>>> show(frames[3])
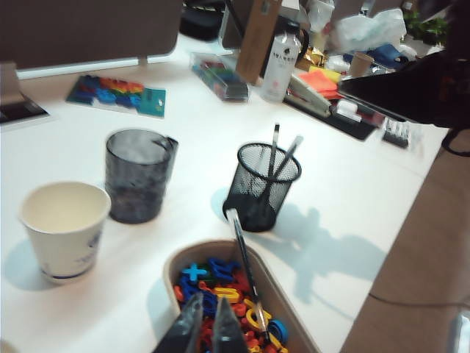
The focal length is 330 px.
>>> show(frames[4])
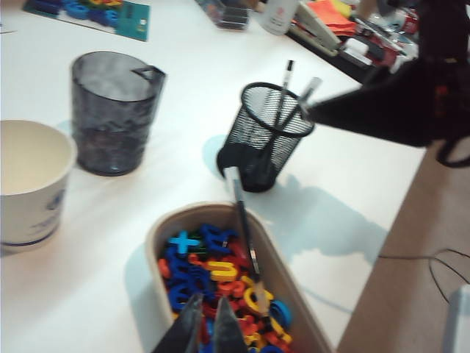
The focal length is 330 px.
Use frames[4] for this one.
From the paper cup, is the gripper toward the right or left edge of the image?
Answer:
right
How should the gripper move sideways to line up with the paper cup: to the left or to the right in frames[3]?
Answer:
left
